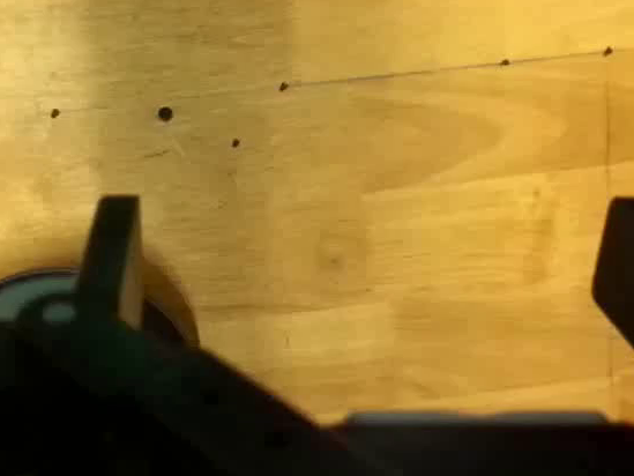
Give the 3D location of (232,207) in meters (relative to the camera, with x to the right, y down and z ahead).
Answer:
(-0.054, -0.020, 0.538)

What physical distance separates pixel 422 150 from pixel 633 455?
45.7 cm

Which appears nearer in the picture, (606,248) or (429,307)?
(606,248)

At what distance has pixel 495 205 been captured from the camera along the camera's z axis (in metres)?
0.56

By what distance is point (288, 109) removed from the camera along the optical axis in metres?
0.53

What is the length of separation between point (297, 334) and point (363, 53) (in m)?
0.19

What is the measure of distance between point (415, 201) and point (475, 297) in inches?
3.03

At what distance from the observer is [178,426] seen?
86mm

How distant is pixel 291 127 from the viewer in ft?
1.75

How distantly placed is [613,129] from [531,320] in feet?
0.44

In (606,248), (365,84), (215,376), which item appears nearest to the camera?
(215,376)

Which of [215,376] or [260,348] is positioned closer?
[215,376]

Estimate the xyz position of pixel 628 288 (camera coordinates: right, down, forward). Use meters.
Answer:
(0.055, 0.009, 0.159)

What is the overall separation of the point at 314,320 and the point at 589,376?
190 mm

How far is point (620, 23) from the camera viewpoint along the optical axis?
0.55 metres

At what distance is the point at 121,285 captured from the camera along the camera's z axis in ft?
0.41

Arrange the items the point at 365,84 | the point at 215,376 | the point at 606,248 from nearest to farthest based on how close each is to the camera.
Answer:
the point at 215,376 → the point at 606,248 → the point at 365,84

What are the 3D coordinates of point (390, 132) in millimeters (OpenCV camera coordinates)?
(46, -67, 541)

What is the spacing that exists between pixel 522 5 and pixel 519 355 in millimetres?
229

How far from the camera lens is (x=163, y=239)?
0.54m

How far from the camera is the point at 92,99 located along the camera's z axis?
0.51 meters

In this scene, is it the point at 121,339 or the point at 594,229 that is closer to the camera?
the point at 121,339

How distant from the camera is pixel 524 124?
0.55 m
